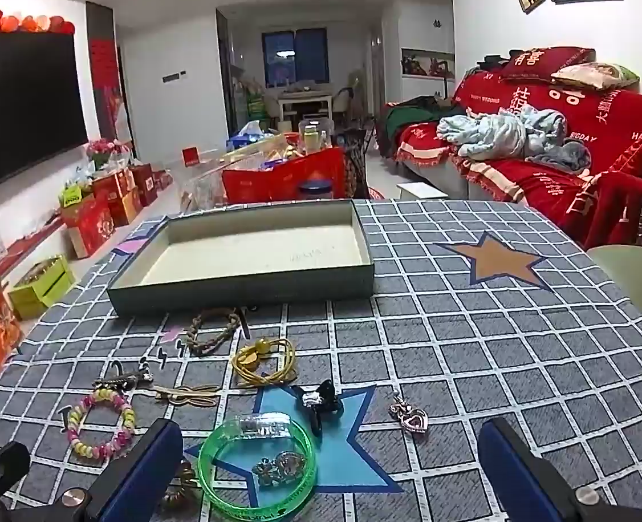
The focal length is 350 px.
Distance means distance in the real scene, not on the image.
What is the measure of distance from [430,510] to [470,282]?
258 mm

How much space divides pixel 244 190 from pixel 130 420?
2.527 feet

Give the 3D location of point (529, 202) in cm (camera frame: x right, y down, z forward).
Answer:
(73.2, -23.7, 108.5)

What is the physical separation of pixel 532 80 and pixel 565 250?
1941 millimetres

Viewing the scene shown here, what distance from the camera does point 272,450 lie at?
19.7 centimetres

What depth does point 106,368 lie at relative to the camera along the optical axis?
26.9cm

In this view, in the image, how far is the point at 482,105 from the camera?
2353 mm

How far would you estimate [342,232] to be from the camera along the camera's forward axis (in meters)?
0.48

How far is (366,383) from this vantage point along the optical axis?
0.24 metres

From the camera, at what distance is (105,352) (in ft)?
0.95

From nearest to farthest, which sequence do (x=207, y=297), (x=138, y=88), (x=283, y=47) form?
(x=207, y=297)
(x=138, y=88)
(x=283, y=47)

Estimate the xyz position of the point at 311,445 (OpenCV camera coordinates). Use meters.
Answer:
(-0.006, 0.109, 0.189)

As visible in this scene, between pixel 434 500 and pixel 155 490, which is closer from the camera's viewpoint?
pixel 155 490

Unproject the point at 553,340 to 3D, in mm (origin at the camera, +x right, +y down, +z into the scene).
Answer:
(214, 64, 266)

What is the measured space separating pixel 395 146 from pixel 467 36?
1.70 m

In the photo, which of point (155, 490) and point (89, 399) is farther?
point (89, 399)

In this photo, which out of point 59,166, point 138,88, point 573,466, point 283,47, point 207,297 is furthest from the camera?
point 283,47

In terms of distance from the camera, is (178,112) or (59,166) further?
(178,112)

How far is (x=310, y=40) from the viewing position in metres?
5.35

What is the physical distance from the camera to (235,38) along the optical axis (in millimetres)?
5130

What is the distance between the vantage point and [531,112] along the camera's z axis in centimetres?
157.2

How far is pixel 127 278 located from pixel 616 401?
20.46 inches

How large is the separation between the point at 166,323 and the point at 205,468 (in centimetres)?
18.4
